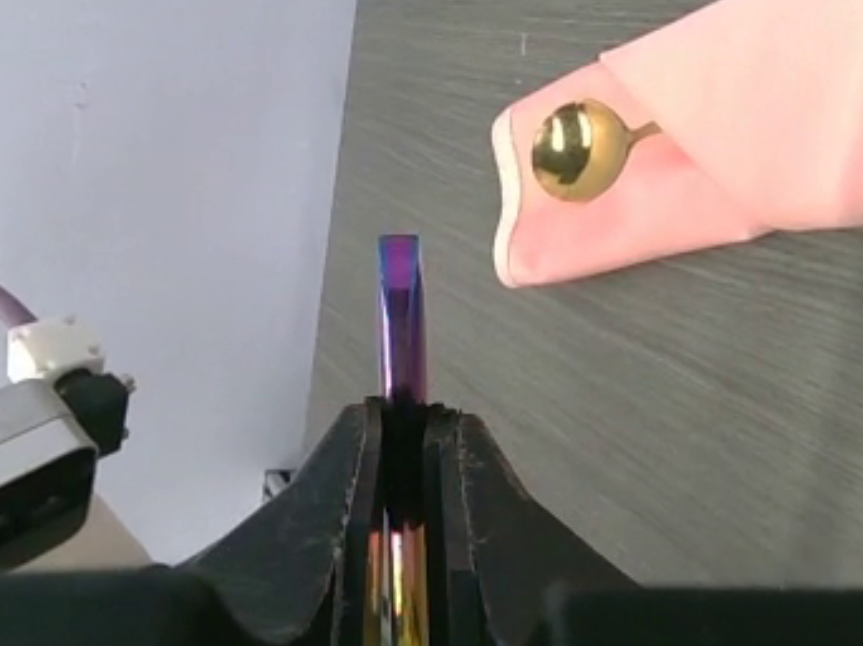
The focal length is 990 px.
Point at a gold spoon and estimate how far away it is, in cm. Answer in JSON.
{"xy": [586, 142], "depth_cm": 38.0}
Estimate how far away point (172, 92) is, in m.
0.709
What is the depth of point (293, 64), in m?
0.737
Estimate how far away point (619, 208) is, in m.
0.379
